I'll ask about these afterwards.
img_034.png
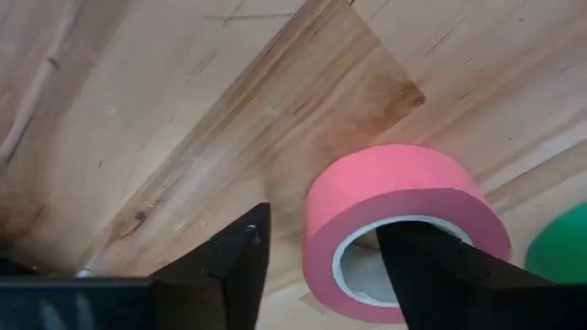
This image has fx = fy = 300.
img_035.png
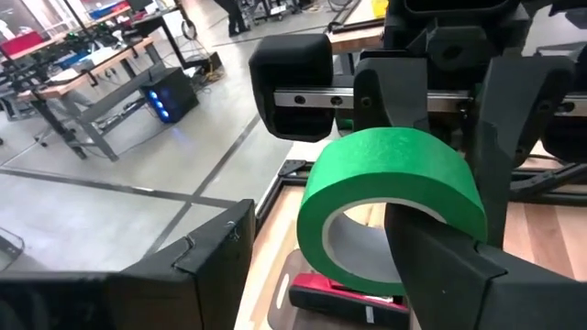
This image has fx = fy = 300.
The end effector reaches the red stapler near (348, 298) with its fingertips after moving 7 centimetres to the right, 29 centimetres down and 26 centimetres forward.
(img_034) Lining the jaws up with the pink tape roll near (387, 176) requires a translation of 1 centimetre to the right and 3 centimetres up.
